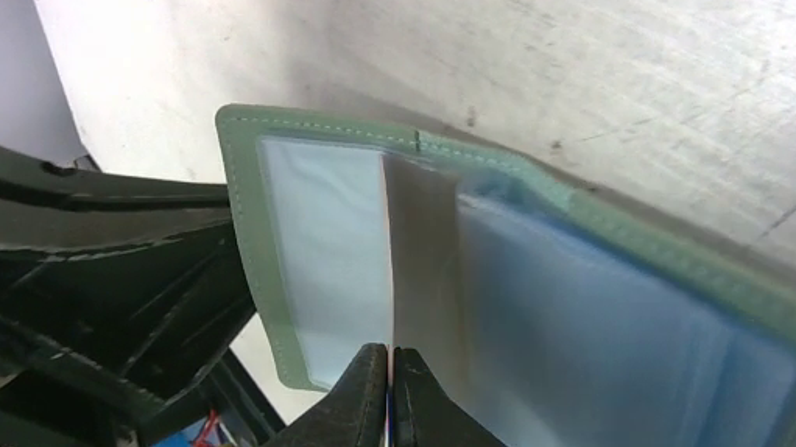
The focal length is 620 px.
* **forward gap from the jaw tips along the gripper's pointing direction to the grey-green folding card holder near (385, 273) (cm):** 2.9
